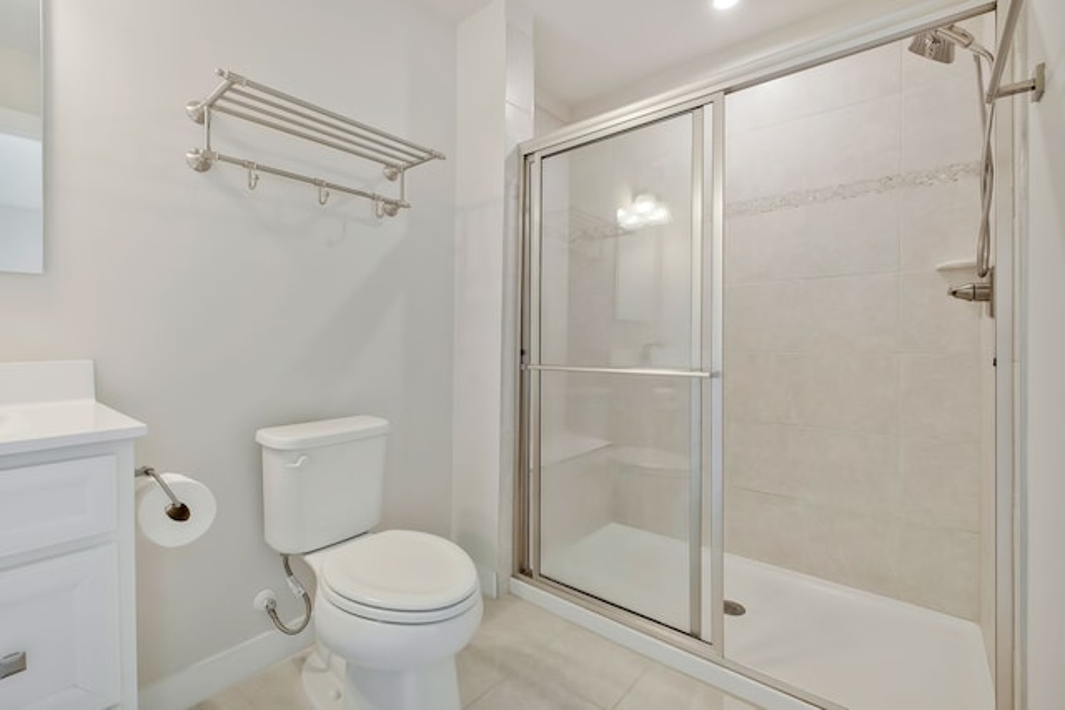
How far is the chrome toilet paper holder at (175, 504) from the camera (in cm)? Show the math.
Endpoints: (139, 467), (186, 521)
Physical span ≈ 16.6 cm
Span in pixels = √((186 − 139)² + (521 − 467)²) = 72 px
Focal length ≈ 490 px
Depth = focal length × physical span / span in pixels = 490 × 16.6 / 72 = 113.0 cm
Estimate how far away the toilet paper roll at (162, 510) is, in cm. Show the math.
Endpoints: (135, 510), (217, 510)
Physical span ≈ 18.7 cm
Span in pixels = 217 − 135 = 82 px
Depth = focal length × physical span / span in pixels = 490 × 18.7 / 82 = 111.7 cm
